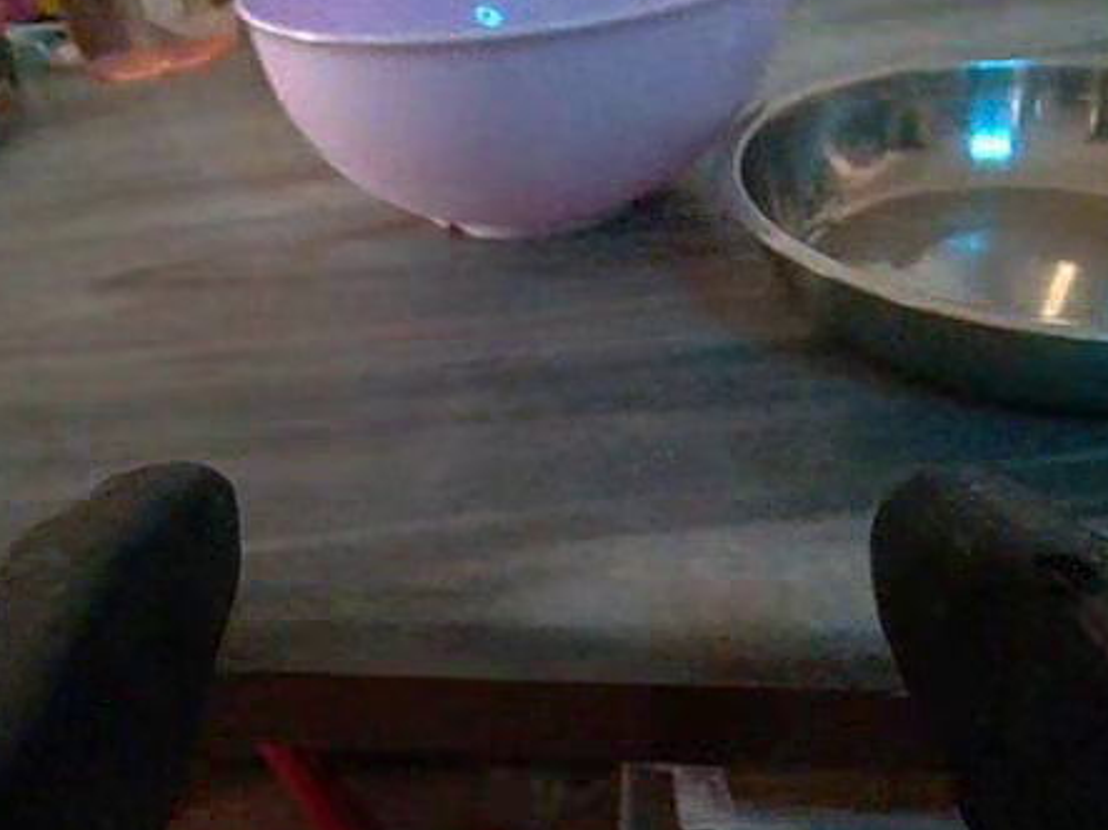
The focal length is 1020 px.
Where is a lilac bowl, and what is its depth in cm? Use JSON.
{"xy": [516, 48], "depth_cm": 19.9}
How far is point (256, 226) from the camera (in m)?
0.295
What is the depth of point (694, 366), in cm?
20.9
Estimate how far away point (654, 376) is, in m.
0.208
